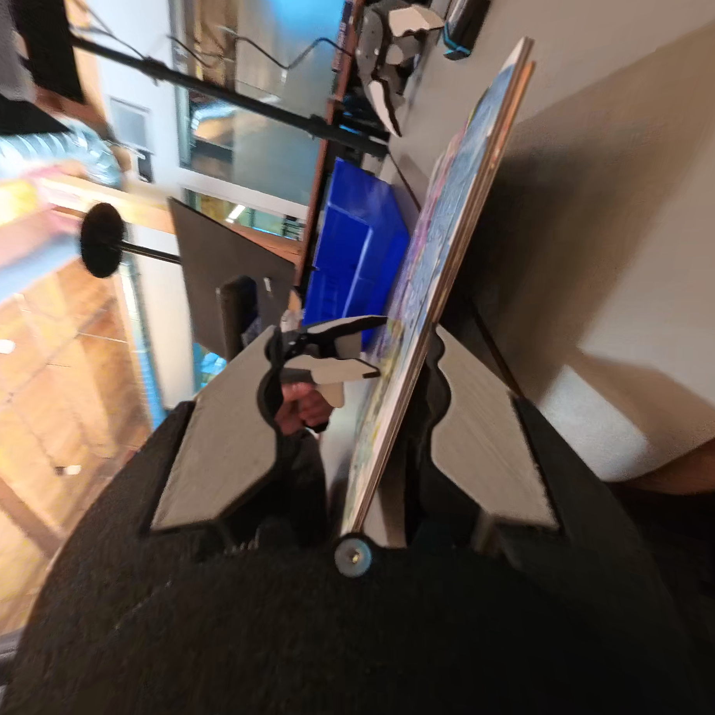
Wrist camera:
Input: how far is the spot at pixel 103,216 from the desk near 630,187 in real life
Tell me briefly.
Output: The distance is about 2.19m.
Input: camera to the desk near 630,187 distance pls
Tell me briefly.
Output: Approximately 0.12m.
Input: The spot at pixel 56,439 to the spot at pixel 50,397, how far? Tell me briefly.
Output: Roughly 0.64m in a straight line.
Input: Which is more close to camera, the spot at pixel 413,498 or the spot at pixel 703,382? Tell me briefly.
Output: The spot at pixel 703,382 is closer to the camera.
